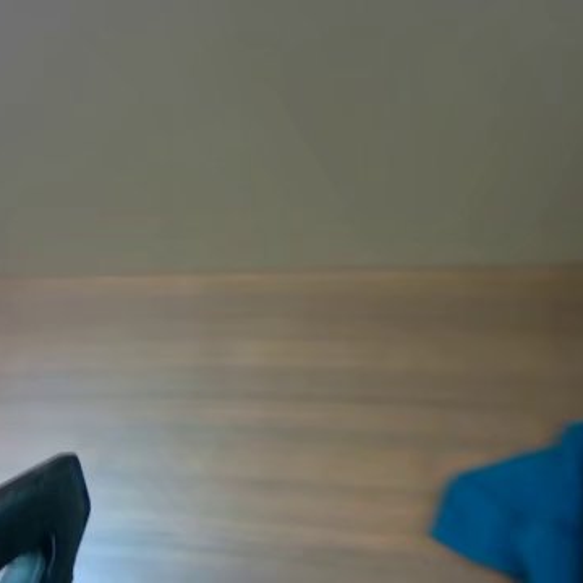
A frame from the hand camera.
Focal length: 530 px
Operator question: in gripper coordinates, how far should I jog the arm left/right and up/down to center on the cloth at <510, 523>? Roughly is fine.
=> Shift 5 in to the right and 11 in down.
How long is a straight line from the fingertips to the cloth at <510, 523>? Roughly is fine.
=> Looks like 16 in.
